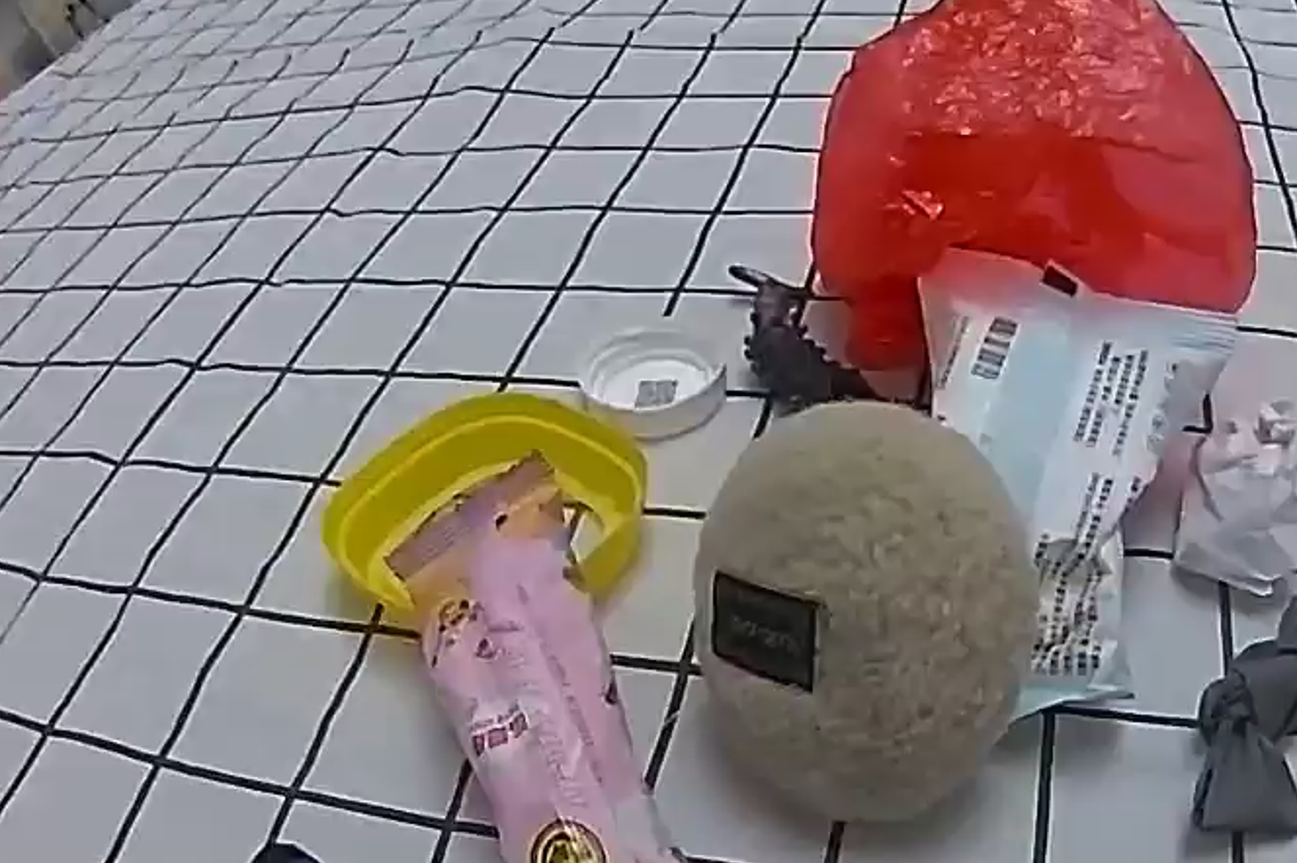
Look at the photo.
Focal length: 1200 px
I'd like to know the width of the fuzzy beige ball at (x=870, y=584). 6.1 centimeters.
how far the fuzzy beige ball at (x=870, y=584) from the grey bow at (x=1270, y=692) 8.9 centimeters.
